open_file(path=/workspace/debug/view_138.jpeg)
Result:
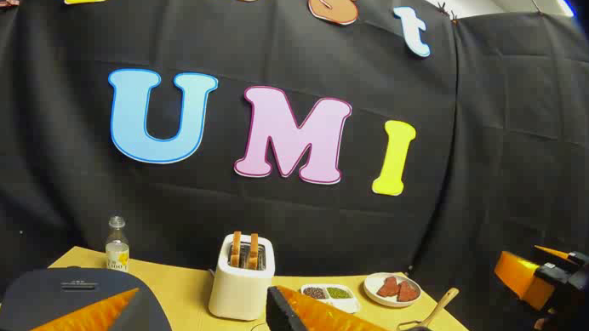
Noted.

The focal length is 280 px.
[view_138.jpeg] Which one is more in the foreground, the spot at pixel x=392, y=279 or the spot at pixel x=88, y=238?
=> spot at pixel x=88, y=238
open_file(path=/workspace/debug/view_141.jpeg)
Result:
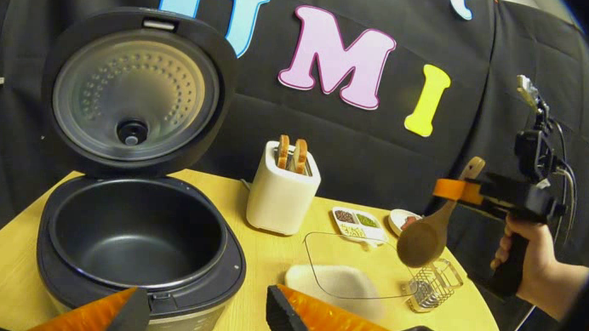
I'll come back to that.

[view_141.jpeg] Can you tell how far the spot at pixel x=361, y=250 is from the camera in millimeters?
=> 637
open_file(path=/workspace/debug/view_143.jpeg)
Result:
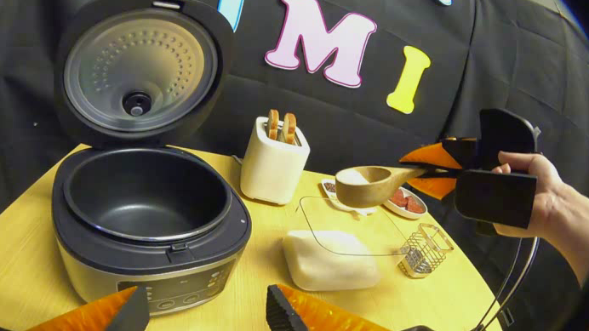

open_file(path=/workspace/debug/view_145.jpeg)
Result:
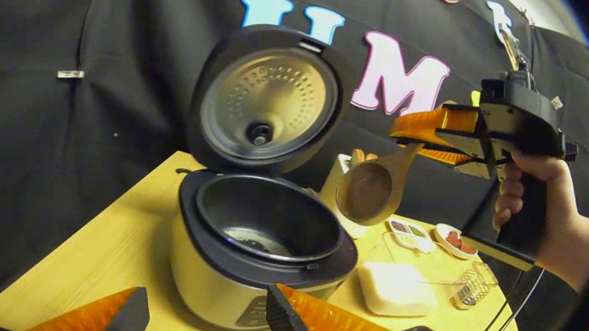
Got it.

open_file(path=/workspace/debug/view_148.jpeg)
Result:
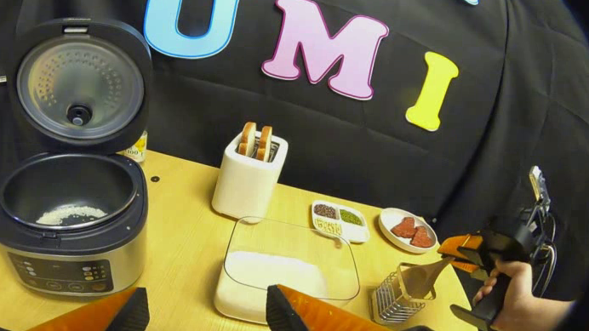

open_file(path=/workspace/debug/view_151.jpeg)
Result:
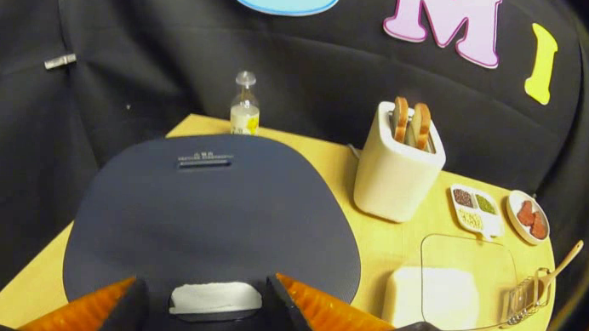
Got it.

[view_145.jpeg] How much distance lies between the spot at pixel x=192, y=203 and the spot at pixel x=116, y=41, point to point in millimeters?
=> 731
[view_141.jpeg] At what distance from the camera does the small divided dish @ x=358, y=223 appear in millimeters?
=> 736
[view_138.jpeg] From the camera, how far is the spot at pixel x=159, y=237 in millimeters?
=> 691
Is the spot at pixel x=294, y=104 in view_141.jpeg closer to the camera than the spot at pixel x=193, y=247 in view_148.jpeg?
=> No.
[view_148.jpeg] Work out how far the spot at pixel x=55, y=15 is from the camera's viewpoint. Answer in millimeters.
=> 514
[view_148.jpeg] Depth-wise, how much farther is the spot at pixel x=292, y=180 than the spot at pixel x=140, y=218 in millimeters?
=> 559
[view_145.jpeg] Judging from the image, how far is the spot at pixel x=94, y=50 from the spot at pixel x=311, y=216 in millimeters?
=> 830
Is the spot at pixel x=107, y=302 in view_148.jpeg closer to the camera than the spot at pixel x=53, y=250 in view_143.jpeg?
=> Yes.
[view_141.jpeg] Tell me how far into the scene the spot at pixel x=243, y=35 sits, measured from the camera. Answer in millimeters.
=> 667
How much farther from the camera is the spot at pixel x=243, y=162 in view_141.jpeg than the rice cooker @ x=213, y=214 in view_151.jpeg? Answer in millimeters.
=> 605
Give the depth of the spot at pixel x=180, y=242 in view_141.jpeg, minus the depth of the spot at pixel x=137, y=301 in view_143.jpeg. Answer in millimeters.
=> 251
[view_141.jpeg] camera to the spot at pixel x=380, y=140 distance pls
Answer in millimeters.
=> 894
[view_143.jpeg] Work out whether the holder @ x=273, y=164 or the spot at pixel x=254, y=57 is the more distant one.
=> spot at pixel x=254, y=57
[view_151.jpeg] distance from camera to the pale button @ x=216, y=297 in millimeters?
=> 143
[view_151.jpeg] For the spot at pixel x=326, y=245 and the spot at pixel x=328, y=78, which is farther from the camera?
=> spot at pixel x=328, y=78
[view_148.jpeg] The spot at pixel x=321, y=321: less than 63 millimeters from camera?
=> No.
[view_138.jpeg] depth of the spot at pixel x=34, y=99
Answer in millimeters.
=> 513
